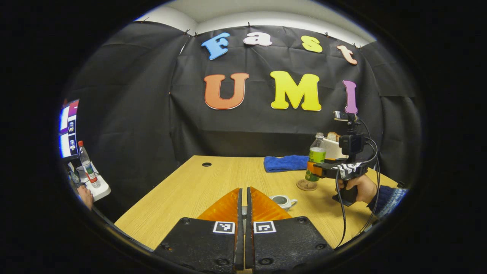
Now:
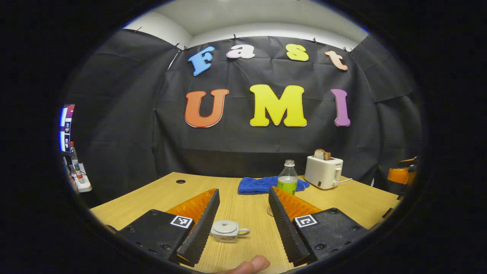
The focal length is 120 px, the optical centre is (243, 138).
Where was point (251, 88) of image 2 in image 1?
[271, 73]
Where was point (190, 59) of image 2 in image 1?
[203, 44]
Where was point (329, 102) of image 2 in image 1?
[340, 91]
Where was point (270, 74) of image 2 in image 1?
[288, 61]
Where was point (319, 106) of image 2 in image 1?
[331, 94]
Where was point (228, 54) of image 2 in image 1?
[245, 40]
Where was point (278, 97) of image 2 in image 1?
[297, 83]
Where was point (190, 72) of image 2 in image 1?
[205, 57]
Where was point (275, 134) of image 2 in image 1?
[293, 116]
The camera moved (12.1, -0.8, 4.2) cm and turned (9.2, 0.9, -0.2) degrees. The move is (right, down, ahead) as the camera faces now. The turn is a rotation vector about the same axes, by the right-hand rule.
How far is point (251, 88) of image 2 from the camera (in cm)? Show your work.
In image 1: (271, 73)
Lens distortion: too large to triangulate
Depth by eye: about 69.1 cm
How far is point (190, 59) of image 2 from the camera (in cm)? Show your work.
In image 1: (203, 44)
Lens distortion: too large to triangulate
Depth by eye: about 78.5 cm
